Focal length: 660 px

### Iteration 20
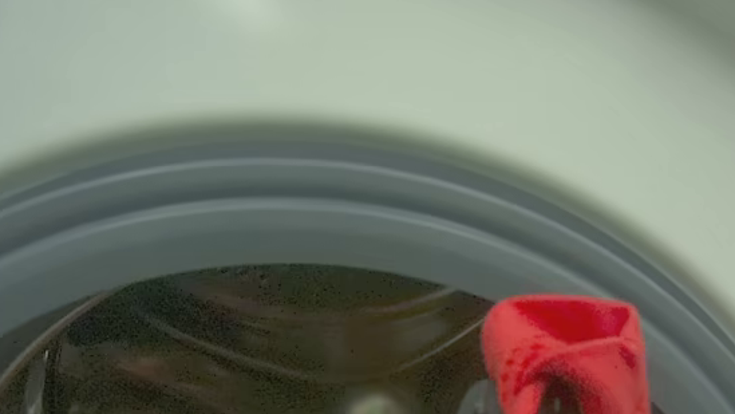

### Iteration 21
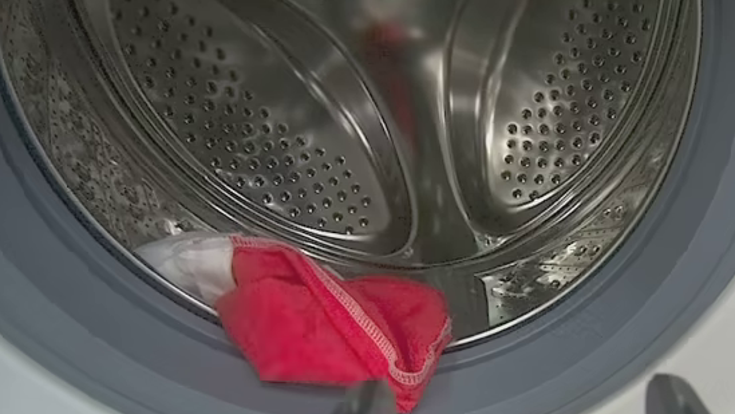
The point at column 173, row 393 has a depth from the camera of 29.9 centimeters.
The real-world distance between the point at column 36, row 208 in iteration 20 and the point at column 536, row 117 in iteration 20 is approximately 12.4 centimeters.
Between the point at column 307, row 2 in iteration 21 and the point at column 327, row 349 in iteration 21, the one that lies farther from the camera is the point at column 307, row 2 in iteration 21.
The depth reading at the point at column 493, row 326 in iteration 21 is 34.4 centimeters.
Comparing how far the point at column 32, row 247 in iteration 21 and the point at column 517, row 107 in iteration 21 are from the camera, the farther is the point at column 517, row 107 in iteration 21.
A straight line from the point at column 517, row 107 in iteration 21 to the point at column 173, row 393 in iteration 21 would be 36.9 centimeters long.
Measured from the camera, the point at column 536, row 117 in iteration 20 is 16.4 centimeters away.
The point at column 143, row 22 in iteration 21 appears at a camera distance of 61.8 centimeters.
